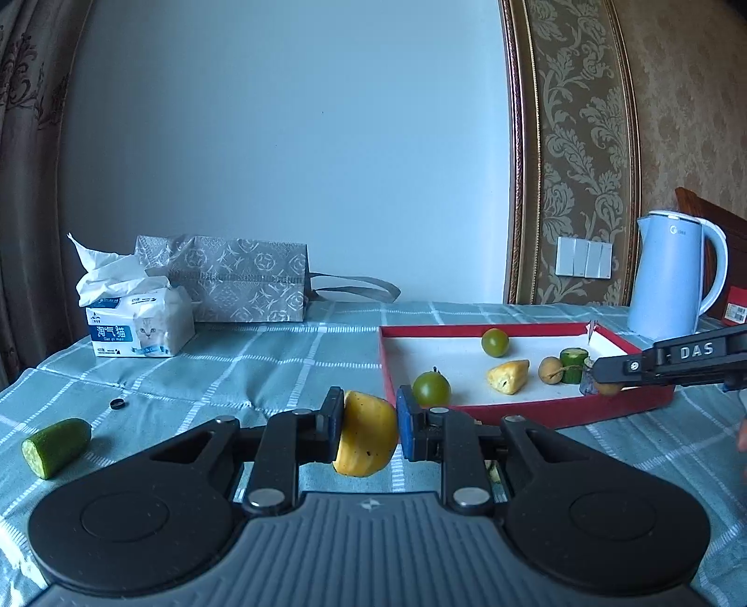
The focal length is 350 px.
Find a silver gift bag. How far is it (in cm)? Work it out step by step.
Position in the image: (234, 279)
Endpoints: (266, 321), (267, 241)
Span in pixels = sqrt((267 - 266)**2 + (321 - 241)**2) = 80 px
Actual span ~ 11.6 cm
Depth = focal length * actual span / span in pixels = 350 * 11.6 / 80 = 50.8 cm
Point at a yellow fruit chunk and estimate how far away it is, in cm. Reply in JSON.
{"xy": [369, 435], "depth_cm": 12.7}
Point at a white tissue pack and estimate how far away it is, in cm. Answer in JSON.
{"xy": [136, 314], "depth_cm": 35.4}
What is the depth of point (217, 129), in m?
0.705
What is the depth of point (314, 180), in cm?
74.5
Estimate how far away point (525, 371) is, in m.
0.322
